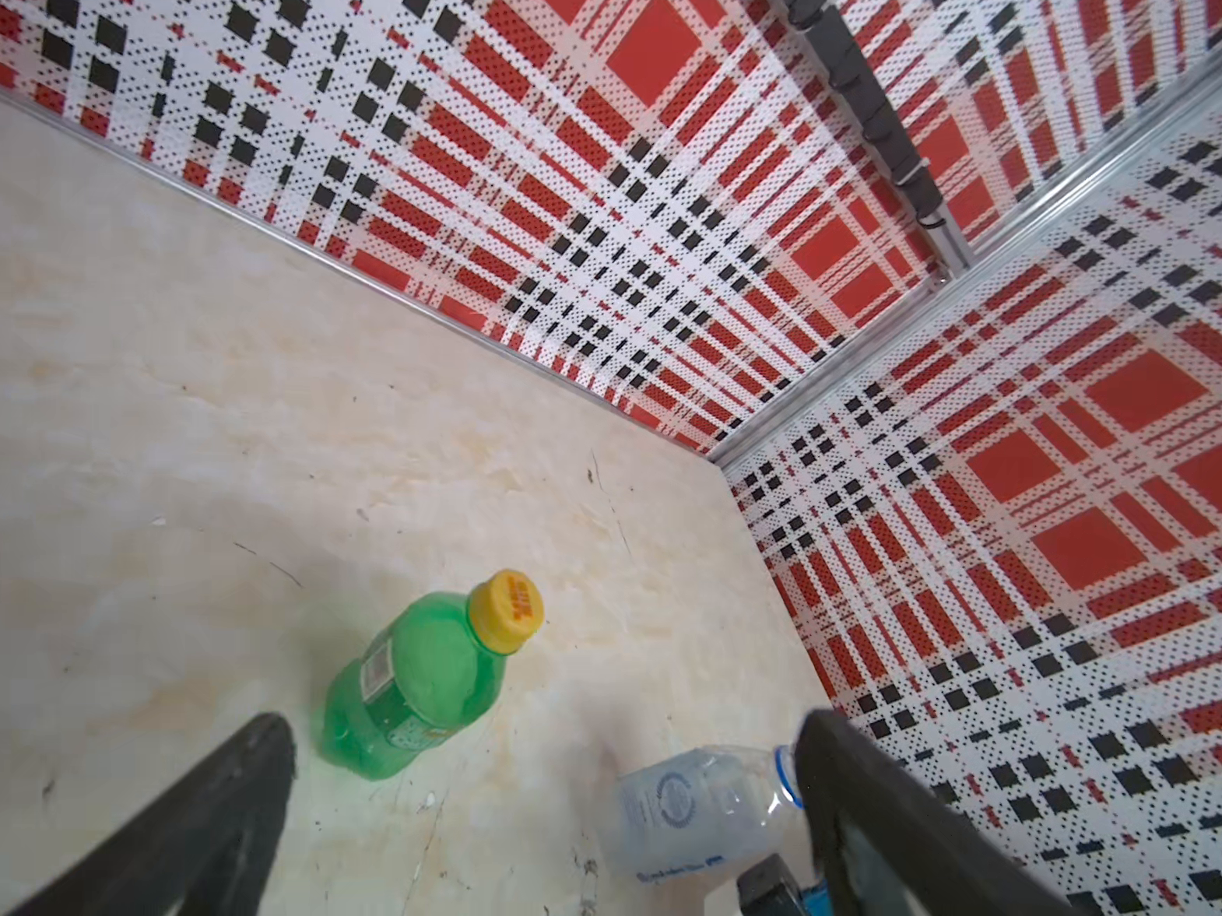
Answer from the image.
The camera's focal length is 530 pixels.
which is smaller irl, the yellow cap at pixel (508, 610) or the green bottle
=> the yellow cap
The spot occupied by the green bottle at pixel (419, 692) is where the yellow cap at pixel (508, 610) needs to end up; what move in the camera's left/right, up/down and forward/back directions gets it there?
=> left: 0.040 m / down: 0.038 m / forward: 0.013 m
